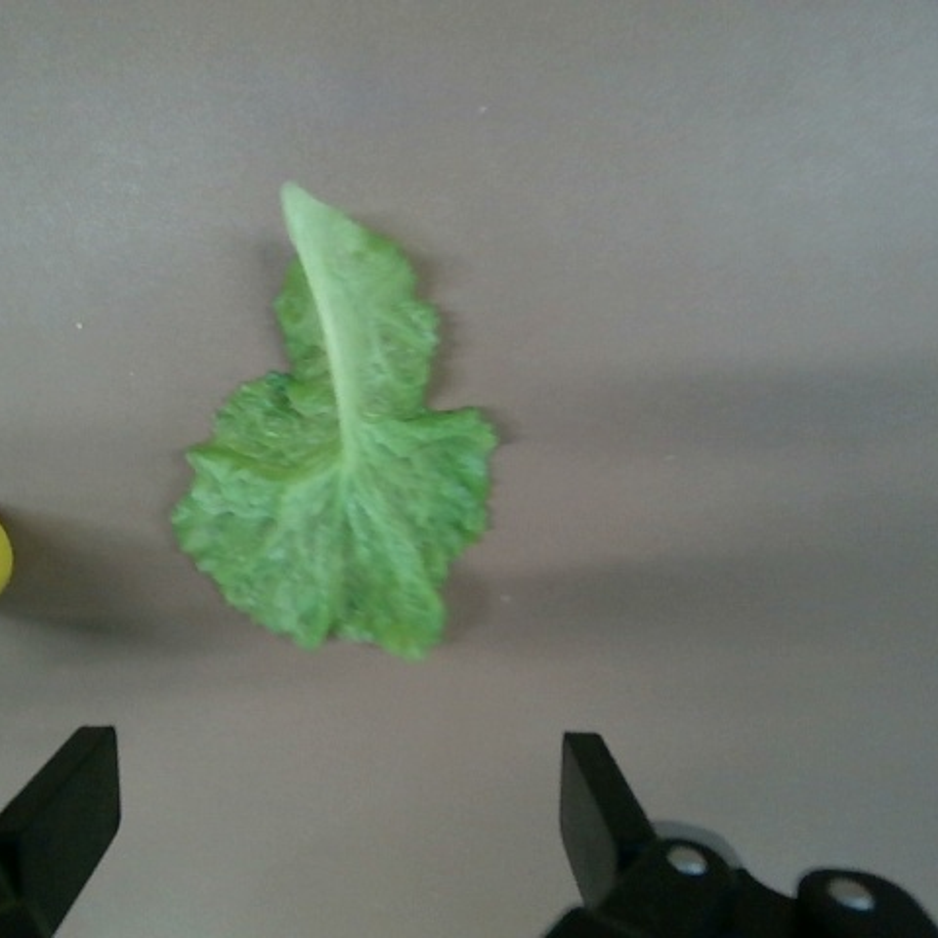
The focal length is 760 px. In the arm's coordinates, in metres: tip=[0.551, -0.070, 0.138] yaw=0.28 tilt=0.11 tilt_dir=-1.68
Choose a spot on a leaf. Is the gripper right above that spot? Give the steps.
Leaf: pixel (327, 512)
Spot straight below the gripper: (378, 559)
Gap right in the image ≈ -0.019 m
Gap up in the image ≈ 0.019 m
Image right, in the arm's axes = (cos(yaw), sin(yaw)) = (cos(0.28), sin(0.28)) = (0.961, 0.276)
Image up, in the arm's axes = (-sin(yaw), cos(yaw)) = (-0.276, 0.961)
Move = gap right × image right + gap up × image up = -0.019 × (0.961, 0.276) + 0.019 × (-0.276, 0.961) = (-0.024, 0.013) m
Goal = tip + move = (0.551, -0.070) + (-0.024, 0.013) = (0.527, -0.057) m
Distance to move = √((-0.024)² + 0.013²) = 0.027 m
Lined up (within 0.02 m)? 0.027 ≥ 0.02, so no
